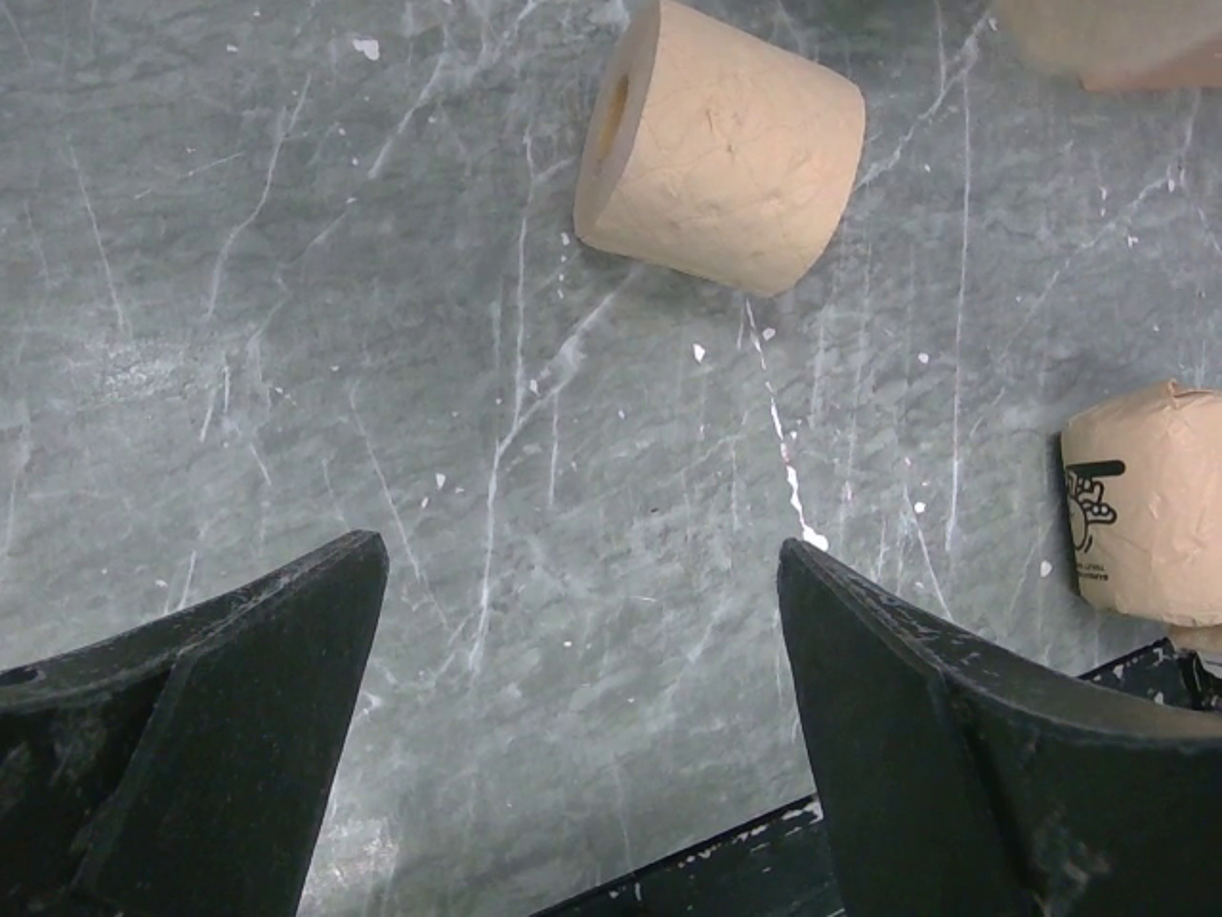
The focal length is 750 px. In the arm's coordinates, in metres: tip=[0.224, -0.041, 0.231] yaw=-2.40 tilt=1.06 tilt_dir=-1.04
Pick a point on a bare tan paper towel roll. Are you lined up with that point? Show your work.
Bare tan paper towel roll: pixel (722, 142)
Spot straight below the gripper: (456, 571)
Offset right in the picture ~ 0.095 m
Offset up in the picture ~ 0.185 m
Picture right, in the arm's axes = (cos(yaw), sin(yaw)) = (cos(-2.40), sin(-2.40)) = (-0.737, -0.675)
Picture up, in the arm's axes = (-sin(yaw), cos(yaw)) = (0.675, -0.737)
Move = offset right * picture right + offset up * picture up = 0.095 * (-0.737, -0.675) + 0.185 * (0.675, -0.737) = (0.055, -0.200) m
Goal = tip + move = (0.224, -0.041) + (0.055, -0.200) = (0.279, -0.241) m
Distance to move = sqrt(0.055**2 + (-0.200)**2) = 0.207 m
Lined up (within 0.02 m)? 0.207 >= 0.02, so no
